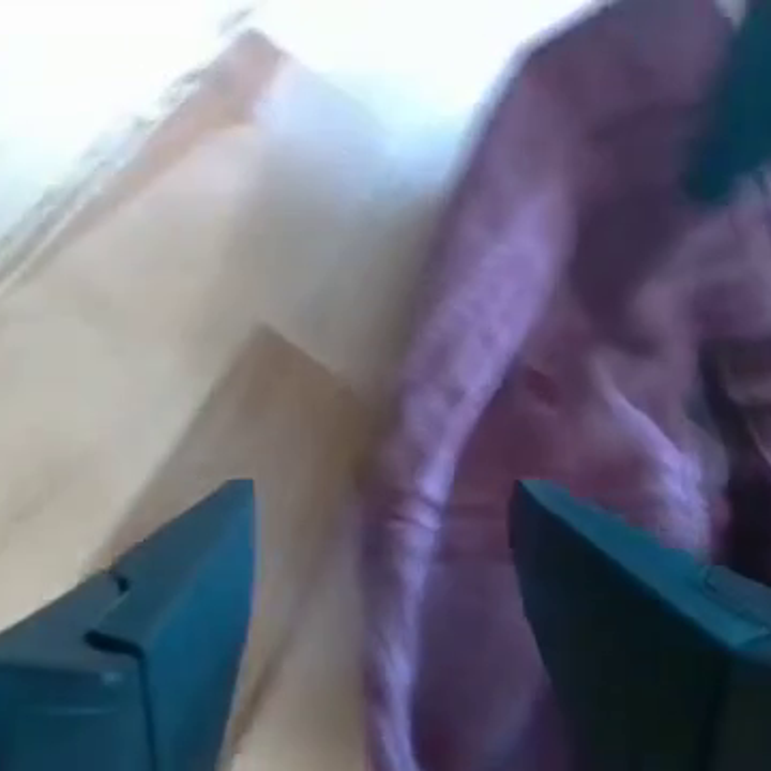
**Question:** How much do the fingers need to go left or right to get in line with the hat located at (x=660, y=365) in inches? Count right as positive.
**Answer:** +2.8

**Question:** depth of the hat located at (x=660, y=365)
Measure in inches.
**Answer:** 6.9

